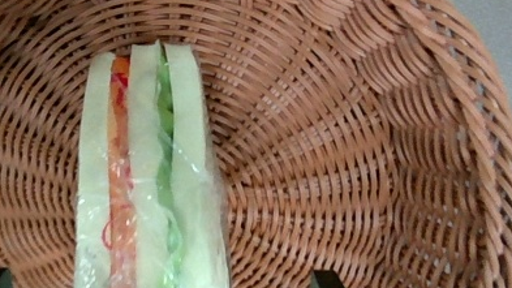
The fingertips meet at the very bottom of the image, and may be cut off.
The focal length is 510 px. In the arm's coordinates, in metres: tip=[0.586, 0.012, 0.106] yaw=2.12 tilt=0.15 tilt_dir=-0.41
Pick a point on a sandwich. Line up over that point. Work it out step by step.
Sandwich: pixel (154, 237)
Going straight down, the gripper lands at: (170, 260)
Error right in the image ≈ -0.007 m
Error up in the image ≈ 0.006 m
Image right, in the arm's axes = (cos(yaw), sin(yaw)) = (cos(2.12), sin(2.12)) = (-0.522, 0.853)
Image up, in the arm's axes = (-sin(yaw), cos(yaw)) = (-0.853, -0.522)
Move = error right * image right + error up * image up = -0.007 * (-0.522, 0.853) + 0.006 * (-0.853, -0.522) = (-0.001, -0.009) m
Target = tip + move = (0.586, 0.012) + (-0.001, -0.009) = (0.585, 0.003) m
Length of the move = sqrt((-0.001)^2 + (-0.009)^2) = 0.009 m
Lined up before the move (within 0.02 m)? 0.009 < 0.02, so yes
